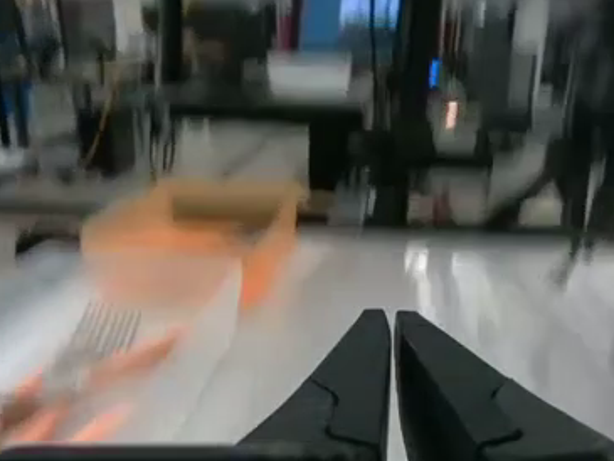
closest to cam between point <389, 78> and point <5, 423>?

Point <5, 423>

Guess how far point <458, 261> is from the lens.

About 0.677 m

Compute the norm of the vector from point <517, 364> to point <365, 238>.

About 0.330 m

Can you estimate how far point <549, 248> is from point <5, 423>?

About 0.644 m

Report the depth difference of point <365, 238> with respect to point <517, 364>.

About 0.297 m

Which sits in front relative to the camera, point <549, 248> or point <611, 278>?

Point <611, 278>

